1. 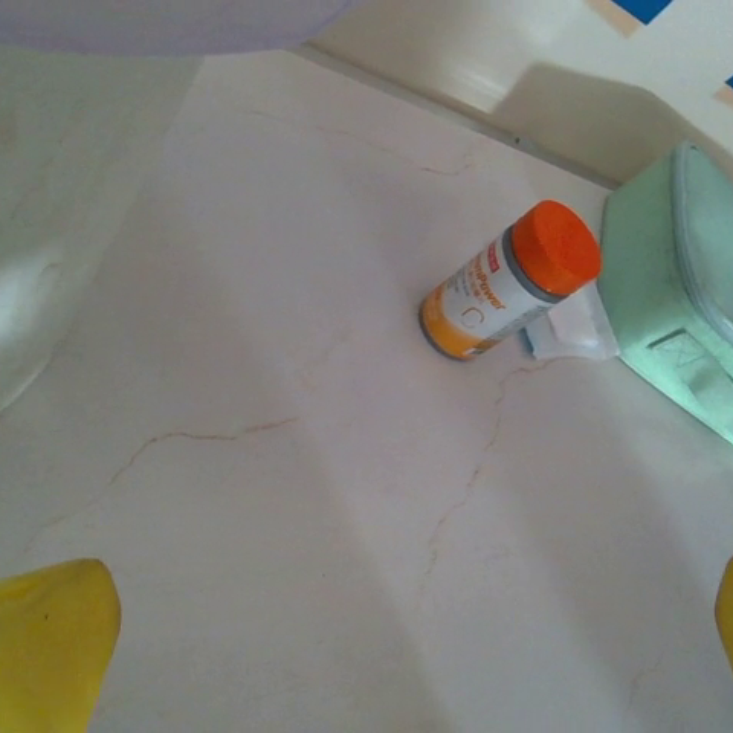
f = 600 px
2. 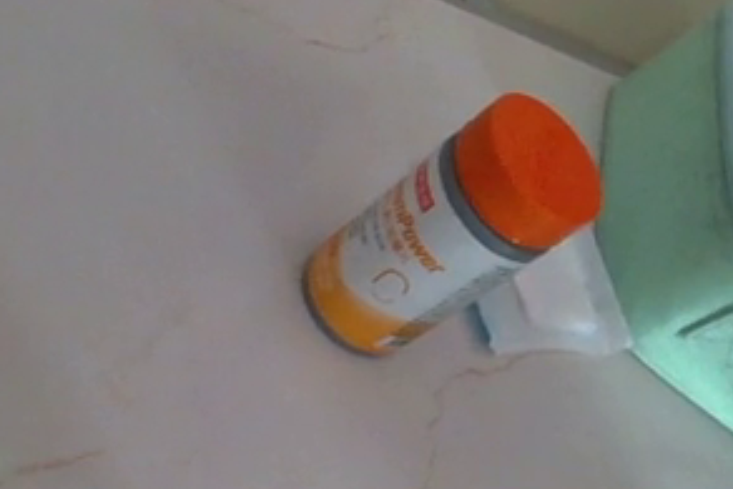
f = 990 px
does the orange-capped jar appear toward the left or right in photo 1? right
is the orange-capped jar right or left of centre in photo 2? right
